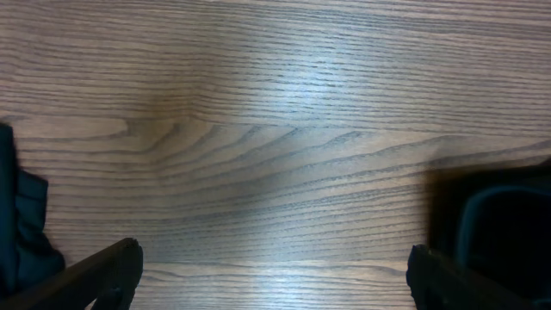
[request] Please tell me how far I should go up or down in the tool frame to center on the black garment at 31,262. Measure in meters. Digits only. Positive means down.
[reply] 0.098
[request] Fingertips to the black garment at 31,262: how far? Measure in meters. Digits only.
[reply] 0.232
